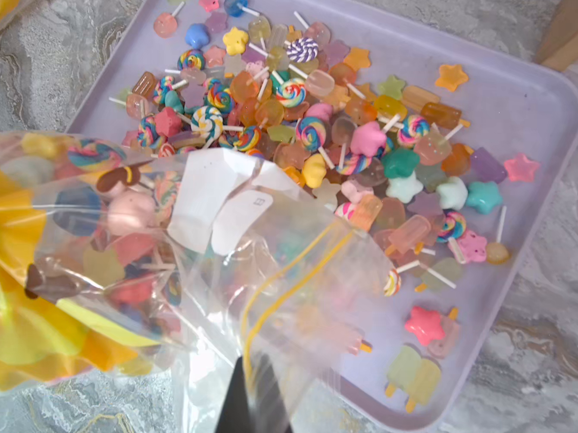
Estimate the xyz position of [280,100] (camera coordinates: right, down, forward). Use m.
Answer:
(-0.008, -0.089, 0.236)

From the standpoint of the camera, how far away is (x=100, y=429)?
0.230 m

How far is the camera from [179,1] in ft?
0.922

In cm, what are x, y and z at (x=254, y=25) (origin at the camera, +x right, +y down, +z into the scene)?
(-3.4, -16.9, 26.8)

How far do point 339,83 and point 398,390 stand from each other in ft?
0.741

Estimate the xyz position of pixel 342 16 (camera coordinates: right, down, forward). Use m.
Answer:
(0.047, -0.172, 0.272)

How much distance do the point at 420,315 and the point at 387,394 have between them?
5.7 centimetres

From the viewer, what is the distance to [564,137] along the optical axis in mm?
242

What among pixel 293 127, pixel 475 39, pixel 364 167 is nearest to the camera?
pixel 364 167

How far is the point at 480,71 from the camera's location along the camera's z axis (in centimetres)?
25.7

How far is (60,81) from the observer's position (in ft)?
0.924

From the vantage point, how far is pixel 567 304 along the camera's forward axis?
9.14 inches

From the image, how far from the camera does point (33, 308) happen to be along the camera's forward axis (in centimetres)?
9.7

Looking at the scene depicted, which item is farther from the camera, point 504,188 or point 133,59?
point 133,59

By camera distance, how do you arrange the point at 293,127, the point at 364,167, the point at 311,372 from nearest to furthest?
the point at 311,372
the point at 364,167
the point at 293,127

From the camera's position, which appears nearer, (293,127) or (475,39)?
(293,127)

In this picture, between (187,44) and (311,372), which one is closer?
(311,372)

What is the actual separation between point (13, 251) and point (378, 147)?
8.55 inches

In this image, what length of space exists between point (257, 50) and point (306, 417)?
0.289 meters

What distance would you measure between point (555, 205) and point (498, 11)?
0.156m

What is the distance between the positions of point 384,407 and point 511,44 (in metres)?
0.285

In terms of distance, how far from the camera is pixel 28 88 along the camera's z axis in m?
0.283

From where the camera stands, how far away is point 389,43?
265 mm
